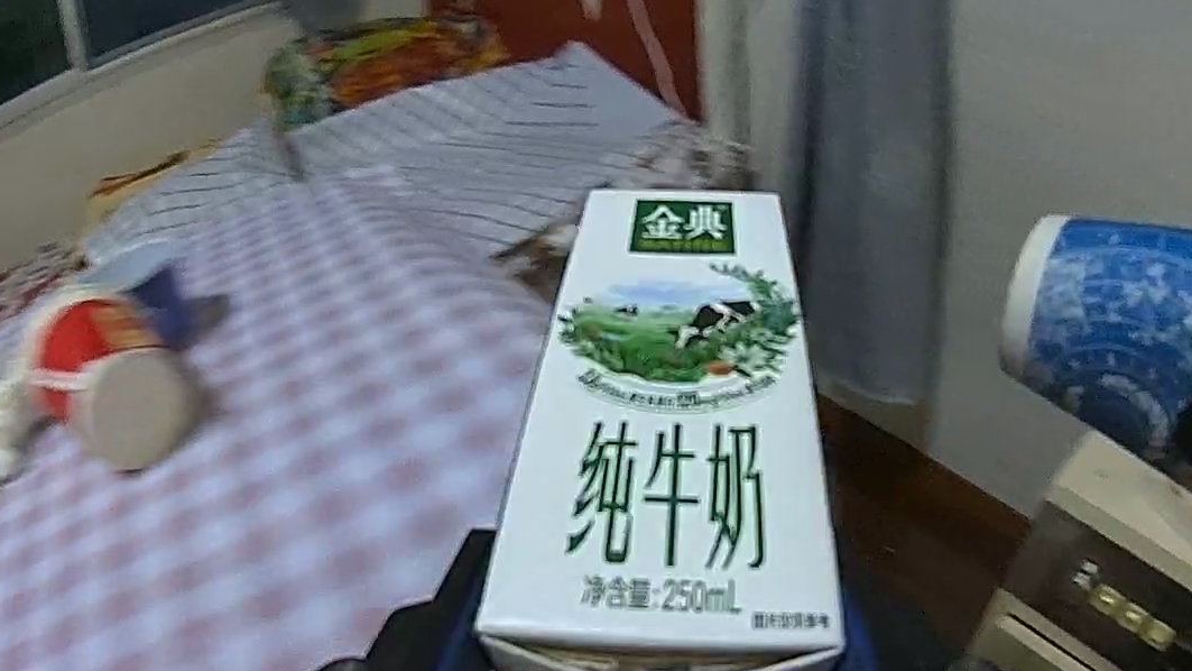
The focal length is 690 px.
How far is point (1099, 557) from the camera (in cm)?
54.0
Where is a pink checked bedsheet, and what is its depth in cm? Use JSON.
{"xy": [122, 589], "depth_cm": 17.7}
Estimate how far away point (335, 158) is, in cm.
144.5
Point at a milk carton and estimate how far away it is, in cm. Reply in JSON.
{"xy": [664, 554], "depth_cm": 9.7}
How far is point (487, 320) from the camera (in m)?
0.302
